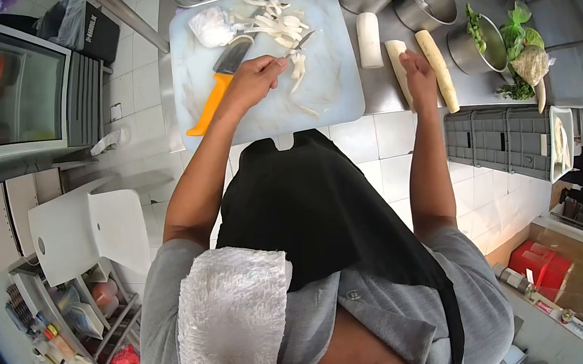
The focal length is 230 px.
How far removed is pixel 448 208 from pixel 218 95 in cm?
47.0

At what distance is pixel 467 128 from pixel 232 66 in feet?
4.596

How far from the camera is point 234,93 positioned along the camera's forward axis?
0.335m

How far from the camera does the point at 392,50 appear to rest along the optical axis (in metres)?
0.430

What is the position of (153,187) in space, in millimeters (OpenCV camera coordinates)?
(-858, 44, 1258)

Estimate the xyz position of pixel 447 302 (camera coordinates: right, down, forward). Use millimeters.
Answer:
(144, 117, 159)

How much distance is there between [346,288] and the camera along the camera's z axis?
0.594 ft

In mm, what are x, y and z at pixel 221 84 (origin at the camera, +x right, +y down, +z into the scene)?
(-137, -185, 402)

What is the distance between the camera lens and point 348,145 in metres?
1.361

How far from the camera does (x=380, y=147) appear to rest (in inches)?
51.77

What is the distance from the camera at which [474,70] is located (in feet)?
1.542

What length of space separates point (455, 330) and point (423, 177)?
0.273 m

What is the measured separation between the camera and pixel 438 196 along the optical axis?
0.339 meters

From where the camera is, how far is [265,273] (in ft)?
0.537

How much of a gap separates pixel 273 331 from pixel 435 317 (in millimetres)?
141

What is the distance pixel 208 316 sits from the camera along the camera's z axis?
0.124 meters
